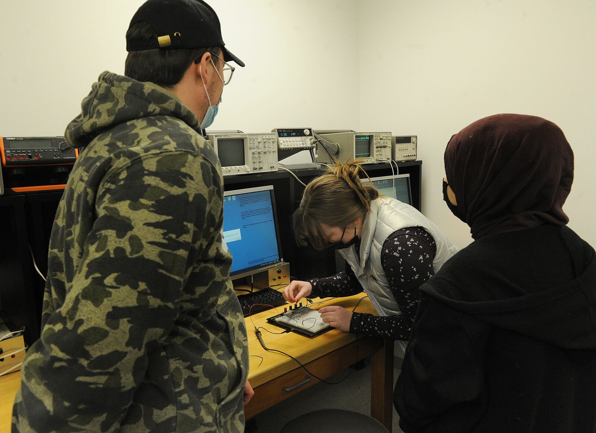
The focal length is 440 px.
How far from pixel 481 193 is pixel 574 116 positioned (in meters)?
1.72

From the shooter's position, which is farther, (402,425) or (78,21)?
(78,21)

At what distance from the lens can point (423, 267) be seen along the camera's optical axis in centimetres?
138

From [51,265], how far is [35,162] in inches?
29.1

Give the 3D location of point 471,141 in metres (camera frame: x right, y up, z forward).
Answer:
(0.37, 0.16, 0.95)

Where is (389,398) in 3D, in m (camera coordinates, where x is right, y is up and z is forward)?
(0.36, -0.72, 1.73)

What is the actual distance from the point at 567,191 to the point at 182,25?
859 mm

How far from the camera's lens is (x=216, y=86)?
34.4 inches

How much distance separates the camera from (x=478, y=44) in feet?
8.25

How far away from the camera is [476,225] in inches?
37.9

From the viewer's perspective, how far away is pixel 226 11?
2350mm

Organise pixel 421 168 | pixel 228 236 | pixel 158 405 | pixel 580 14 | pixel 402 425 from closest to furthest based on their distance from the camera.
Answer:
pixel 158 405, pixel 402 425, pixel 228 236, pixel 580 14, pixel 421 168

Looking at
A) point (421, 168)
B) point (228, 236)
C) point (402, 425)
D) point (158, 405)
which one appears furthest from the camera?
point (421, 168)

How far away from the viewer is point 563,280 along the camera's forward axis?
2.87ft

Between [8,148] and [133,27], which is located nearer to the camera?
[133,27]

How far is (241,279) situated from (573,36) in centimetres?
205

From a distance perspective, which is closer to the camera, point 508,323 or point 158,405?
point 158,405

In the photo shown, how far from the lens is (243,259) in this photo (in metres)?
1.85

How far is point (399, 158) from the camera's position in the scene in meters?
2.61

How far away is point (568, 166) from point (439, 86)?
1.93 m

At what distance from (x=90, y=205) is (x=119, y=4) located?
1.78 m

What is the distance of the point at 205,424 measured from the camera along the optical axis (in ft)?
2.38

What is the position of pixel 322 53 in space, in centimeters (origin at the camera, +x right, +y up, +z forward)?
(16, 107, 287)
